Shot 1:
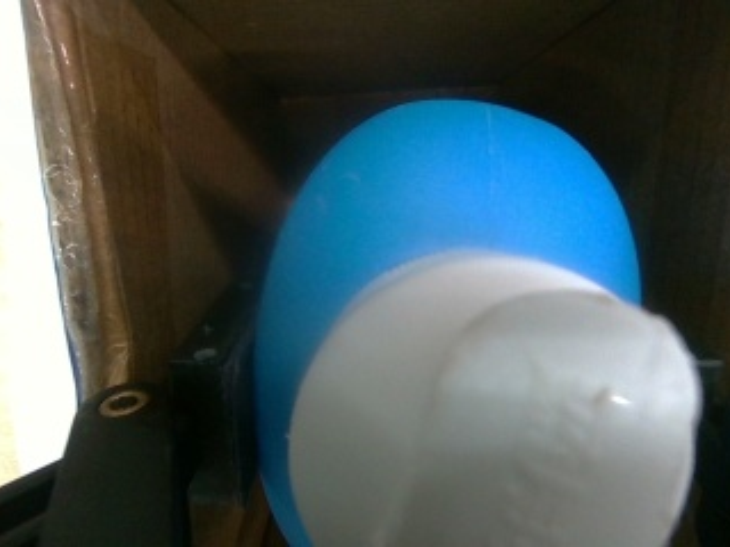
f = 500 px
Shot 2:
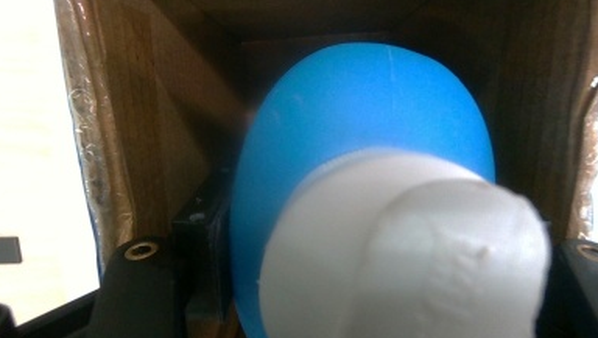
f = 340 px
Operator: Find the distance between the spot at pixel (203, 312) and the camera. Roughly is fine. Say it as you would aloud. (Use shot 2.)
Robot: Three inches.
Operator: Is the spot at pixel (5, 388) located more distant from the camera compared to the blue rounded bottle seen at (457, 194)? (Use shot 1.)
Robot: Yes.
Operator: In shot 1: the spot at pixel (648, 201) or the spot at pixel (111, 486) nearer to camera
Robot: The spot at pixel (111, 486).
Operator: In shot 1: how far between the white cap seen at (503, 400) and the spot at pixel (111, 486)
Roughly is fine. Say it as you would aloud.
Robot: Two inches.
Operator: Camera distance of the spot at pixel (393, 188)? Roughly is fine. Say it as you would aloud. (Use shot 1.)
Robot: Three inches.
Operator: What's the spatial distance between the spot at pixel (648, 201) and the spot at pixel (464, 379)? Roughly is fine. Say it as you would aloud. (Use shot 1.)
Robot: Two inches.
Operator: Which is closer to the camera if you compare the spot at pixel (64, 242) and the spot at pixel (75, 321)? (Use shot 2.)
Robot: The spot at pixel (75, 321).
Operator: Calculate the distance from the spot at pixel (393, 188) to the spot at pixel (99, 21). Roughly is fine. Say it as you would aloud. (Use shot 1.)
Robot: Two inches.
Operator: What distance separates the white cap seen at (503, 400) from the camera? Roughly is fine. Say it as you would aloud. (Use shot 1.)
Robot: Two inches.
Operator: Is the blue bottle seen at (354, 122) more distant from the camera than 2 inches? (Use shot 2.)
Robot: Yes.
